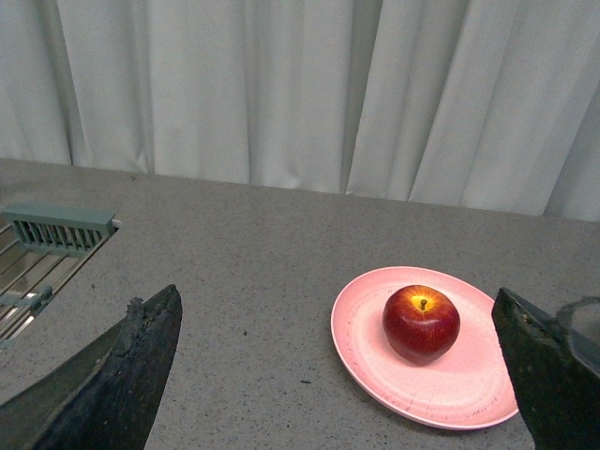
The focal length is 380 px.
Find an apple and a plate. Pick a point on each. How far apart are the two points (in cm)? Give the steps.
Apple: pixel (422, 319), depth ~ 38.7 cm
Plate: pixel (461, 391), depth ~ 39.6 cm
Difference across the image ~ 9.2 cm
Depth difference = 39.6 - 38.7 = 0.9 cm
Total distance = sqrt(difference across the image**2 + depth difference**2) = sqrt(9.2**2 + 0.9**2) = 9.2 cm
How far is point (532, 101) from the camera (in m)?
0.62
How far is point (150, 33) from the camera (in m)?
0.65
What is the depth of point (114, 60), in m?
0.69
